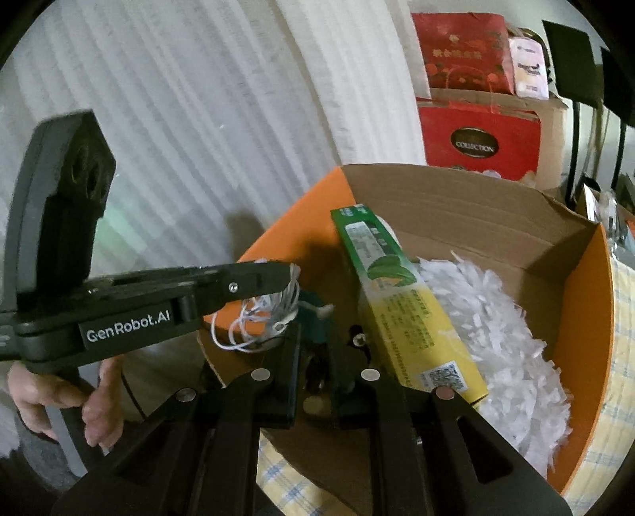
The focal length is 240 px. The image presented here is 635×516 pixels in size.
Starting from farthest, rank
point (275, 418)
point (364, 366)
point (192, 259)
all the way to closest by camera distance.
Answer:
point (192, 259), point (364, 366), point (275, 418)

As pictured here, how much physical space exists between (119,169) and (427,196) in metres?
0.398

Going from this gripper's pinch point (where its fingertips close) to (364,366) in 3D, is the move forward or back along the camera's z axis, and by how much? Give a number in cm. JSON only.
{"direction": "back", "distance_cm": 4.3}

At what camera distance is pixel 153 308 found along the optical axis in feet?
0.229

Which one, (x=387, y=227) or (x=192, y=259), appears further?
(x=192, y=259)

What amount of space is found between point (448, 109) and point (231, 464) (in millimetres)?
603

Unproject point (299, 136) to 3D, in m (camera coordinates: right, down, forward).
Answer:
(-0.016, -0.181, 0.316)

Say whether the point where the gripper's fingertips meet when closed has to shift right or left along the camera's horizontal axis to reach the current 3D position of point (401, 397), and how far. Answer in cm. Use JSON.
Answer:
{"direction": "right", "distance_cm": 2.7}

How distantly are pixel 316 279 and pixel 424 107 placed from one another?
46.2cm

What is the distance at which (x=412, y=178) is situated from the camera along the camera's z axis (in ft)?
0.758

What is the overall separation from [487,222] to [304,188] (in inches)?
10.75

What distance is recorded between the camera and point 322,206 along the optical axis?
0.888 feet

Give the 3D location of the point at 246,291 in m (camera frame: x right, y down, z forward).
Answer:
(-0.033, 0.014, 0.122)

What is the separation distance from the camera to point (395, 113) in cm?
35.2

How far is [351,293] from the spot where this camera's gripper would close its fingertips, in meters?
0.137

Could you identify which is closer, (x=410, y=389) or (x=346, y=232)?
(x=410, y=389)

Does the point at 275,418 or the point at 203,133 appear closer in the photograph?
the point at 275,418

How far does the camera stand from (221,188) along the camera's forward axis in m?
0.345

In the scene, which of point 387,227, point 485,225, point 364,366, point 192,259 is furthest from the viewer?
point 192,259

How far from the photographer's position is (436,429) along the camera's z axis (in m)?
0.052

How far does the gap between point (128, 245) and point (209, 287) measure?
0.315 metres

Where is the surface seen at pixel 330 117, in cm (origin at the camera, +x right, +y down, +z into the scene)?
(2.5, -18.7, 27.4)

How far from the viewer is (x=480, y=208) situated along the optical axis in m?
0.195

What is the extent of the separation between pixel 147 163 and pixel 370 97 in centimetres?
33.5

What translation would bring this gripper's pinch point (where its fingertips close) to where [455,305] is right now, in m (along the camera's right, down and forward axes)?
(0.088, -0.011, 0.001)

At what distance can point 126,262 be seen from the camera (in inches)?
12.13

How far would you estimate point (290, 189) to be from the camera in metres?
0.395
